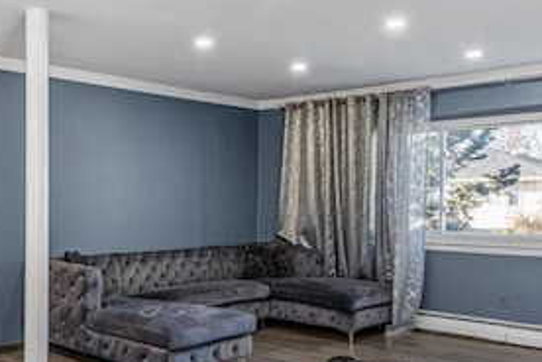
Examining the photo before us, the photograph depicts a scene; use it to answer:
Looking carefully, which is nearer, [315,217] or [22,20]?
[22,20]

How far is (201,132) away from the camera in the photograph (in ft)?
24.7

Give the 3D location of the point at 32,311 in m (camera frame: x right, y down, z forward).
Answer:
(-1.53, 0.84, 4.04)

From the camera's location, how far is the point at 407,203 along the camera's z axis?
277 inches

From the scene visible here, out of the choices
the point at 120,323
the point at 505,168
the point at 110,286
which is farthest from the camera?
the point at 505,168

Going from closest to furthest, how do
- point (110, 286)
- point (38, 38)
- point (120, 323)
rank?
point (38, 38)
point (120, 323)
point (110, 286)

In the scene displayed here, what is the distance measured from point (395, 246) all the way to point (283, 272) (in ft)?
4.17

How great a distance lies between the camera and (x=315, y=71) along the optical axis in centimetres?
650

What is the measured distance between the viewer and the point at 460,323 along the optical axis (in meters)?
6.98

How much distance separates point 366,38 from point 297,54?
683 mm

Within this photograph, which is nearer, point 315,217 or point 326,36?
point 326,36

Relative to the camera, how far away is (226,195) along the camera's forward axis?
789 centimetres

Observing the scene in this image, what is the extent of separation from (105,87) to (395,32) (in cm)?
286

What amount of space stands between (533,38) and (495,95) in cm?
141

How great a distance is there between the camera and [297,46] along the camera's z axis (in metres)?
5.42

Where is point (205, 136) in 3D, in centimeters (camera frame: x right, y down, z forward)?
(-77, -51, 758)

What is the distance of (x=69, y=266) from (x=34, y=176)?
1.38 m

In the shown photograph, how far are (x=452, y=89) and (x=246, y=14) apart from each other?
10.7ft

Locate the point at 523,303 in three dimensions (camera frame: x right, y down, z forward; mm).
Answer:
(2265, 1140, 6654)

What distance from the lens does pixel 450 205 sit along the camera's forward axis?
7269 mm

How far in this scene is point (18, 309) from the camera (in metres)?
5.55

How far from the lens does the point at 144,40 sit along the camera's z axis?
16.5ft
